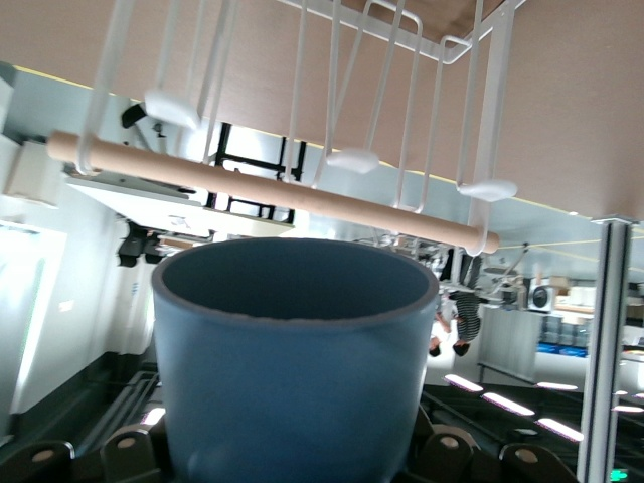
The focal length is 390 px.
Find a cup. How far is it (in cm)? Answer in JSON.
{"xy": [292, 362], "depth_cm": 7.5}
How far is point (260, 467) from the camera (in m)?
0.082
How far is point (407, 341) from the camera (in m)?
0.084
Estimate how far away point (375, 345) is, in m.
0.079
